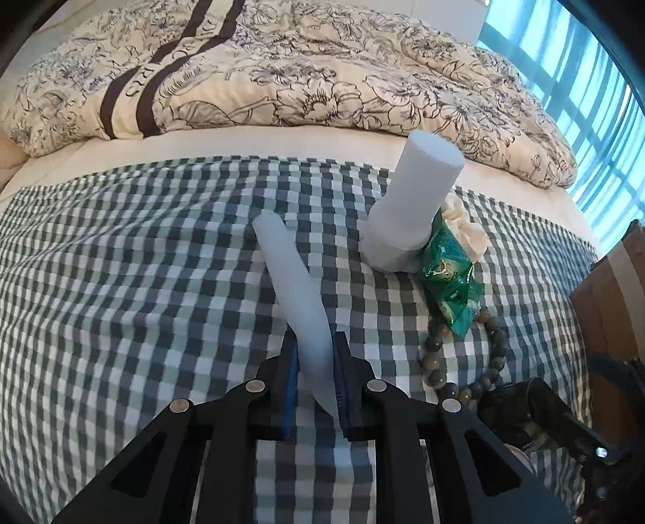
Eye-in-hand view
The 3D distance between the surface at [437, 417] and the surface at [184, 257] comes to 16.9 centimetres.
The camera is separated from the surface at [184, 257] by 15.5 centimetres.
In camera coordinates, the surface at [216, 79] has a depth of 23.8 centimetres.
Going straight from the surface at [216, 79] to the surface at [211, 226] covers 24.6 centimetres.
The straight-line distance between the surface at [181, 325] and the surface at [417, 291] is 15.6 centimetres.
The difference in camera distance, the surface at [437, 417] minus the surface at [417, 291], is -10.3 centimetres.
